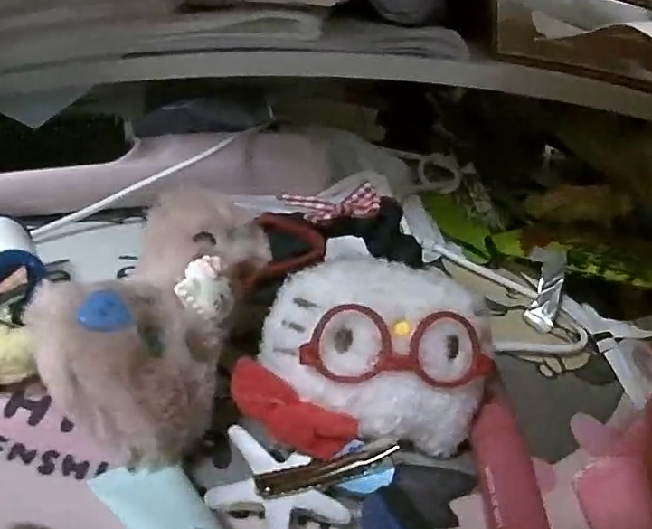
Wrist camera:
From the look of it, the surface at (500,493) is 137mm from the camera.
In this photo, of the surface at (518,367) and the surface at (439,395), the one closer to the camera is the surface at (439,395).
Seen from the camera, the surface at (361,55) lies at a depth of 255mm.
From the viewpoint of this photo, the surface at (342,40) is 257mm away.
